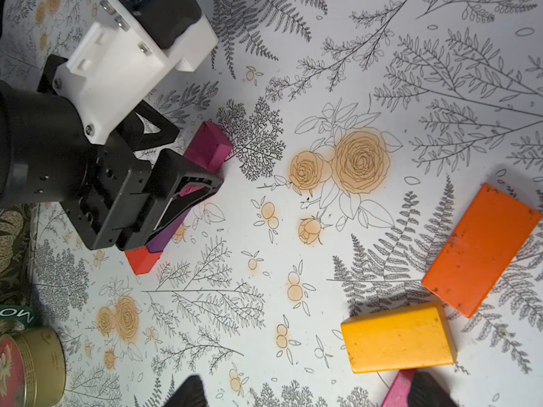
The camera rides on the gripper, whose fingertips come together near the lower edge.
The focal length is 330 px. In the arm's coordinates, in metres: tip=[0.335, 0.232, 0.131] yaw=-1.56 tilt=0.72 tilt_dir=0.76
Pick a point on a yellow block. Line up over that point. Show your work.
Yellow block: at (402, 338)
Where the gripper would land: (402, 310)
Gap right in the image ≈ 0.000 m
Gap up in the image ≈ -0.015 m
Image right, in the arm's axes = (cos(yaw), sin(yaw)) = (cos(-1.56), sin(-1.56)) = (0.011, -1.000)
Image up, in the arm's axes = (-sin(yaw), cos(yaw)) = (1.000, 0.011)
Move = gap right · image right + gap up · image up = 0.000 · (0.011, -1.000) + (-0.015) · (1.000, 0.011) = (-0.015, 0.000) m
New position = tip + move = (0.335, 0.232) + (-0.015, 0.000) = (0.320, 0.232) m
Distance to move = √((-0.015)² + 0.000²) = 0.015 m
Lined up before the move (within 0.02 m)? 0.015 < 0.02, so yes
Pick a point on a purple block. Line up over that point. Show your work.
Purple block: at (211, 146)
Where the gripper would land: (402, 310)
Gap right in the image ≈ -0.150 m
Gap up in the image ≈ 0.102 m
Image right, in the arm's axes = (cos(yaw), sin(yaw)) = (cos(-1.56), sin(-1.56)) = (0.011, -1.000)
Image up, in the arm's axes = (-sin(yaw), cos(yaw)) = (1.000, 0.011)
Move = gap right · image right + gap up · image up = -0.150 · (0.011, -1.000) + 0.102 · (1.000, 0.011) = (0.100, 0.151) m
New position = tip + move = (0.335, 0.232) + (0.100, 0.151) = (0.435, 0.383) m
Distance to move = √(0.100² + 0.151²) = 0.181 m
Lined up before the move (within 0.02 m)? 0.181 ≥ 0.02, so no
